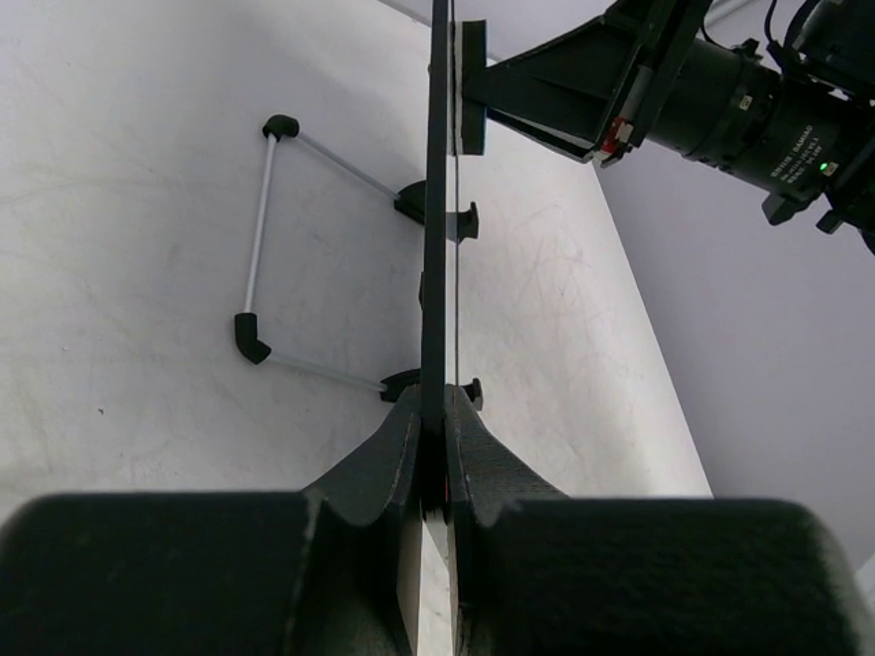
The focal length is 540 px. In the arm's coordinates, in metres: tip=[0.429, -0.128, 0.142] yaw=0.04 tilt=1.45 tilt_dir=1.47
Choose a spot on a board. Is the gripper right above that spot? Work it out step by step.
Board: at (438, 207)
Spot straight below the gripper: (206, 475)
Gap right in the picture ≈ -0.020 m, ignoring height (the point only appears right of the landing spot because of the viewpoint)
Gap up in the picture ≈ 0.043 m
Picture right, in the arm's axes = (cos(yaw), sin(yaw)) = (cos(0.04), sin(0.04)) = (0.999, 0.040)
Picture up, in the arm's axes = (-sin(yaw), cos(yaw)) = (-0.040, 0.999)
Move = gap right · picture right + gap up · picture up = -0.020 · (0.999, 0.040) + 0.043 · (-0.040, 0.999) = (-0.022, 0.042) m
New position = tip + move = (0.429, -0.128) + (-0.022, 0.042) = (0.407, -0.086) m
Distance to move = √((-0.022)² + 0.042²) = 0.047 m
Lined up (within 0.02 m)? 0.047 ≥ 0.02, so no
